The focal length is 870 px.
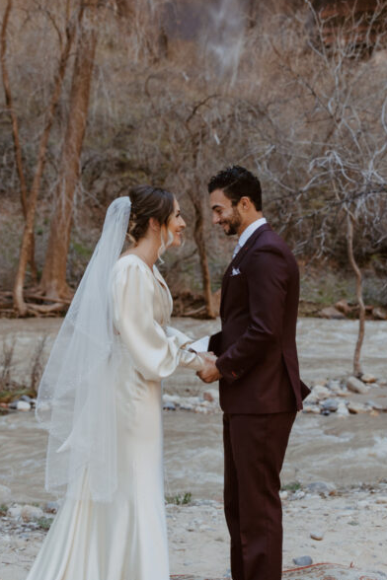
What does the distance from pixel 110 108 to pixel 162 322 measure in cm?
1531

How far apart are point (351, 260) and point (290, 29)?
11.7 meters

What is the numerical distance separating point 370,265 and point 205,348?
656 inches

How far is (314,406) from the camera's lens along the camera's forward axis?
1030 centimetres

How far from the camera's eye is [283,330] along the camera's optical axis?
3.90 m

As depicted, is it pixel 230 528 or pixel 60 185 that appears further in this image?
pixel 60 185

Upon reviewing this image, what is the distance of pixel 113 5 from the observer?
54.4 ft

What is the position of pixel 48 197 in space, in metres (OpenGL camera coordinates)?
(-3.09, 1.97, -18.58)

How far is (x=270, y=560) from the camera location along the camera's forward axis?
387 cm

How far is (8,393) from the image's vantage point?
10.3 m

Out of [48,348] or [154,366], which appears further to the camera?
[48,348]

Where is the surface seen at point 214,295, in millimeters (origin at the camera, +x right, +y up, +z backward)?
(412, -100, -17020)

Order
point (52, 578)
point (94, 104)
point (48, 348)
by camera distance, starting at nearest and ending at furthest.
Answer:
point (52, 578) < point (48, 348) < point (94, 104)

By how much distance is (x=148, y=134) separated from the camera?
773 inches

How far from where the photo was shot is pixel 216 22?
2983 cm

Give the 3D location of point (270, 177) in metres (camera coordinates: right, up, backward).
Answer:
(1.11, 1.61, -12.40)

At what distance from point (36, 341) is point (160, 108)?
25.5ft

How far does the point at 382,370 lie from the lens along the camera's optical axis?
482 inches

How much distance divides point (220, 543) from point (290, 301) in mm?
2258

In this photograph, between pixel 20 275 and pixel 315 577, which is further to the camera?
pixel 20 275

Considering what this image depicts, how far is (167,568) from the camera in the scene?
385 centimetres

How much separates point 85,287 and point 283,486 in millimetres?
3941

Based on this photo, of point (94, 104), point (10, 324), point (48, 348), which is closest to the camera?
point (48, 348)
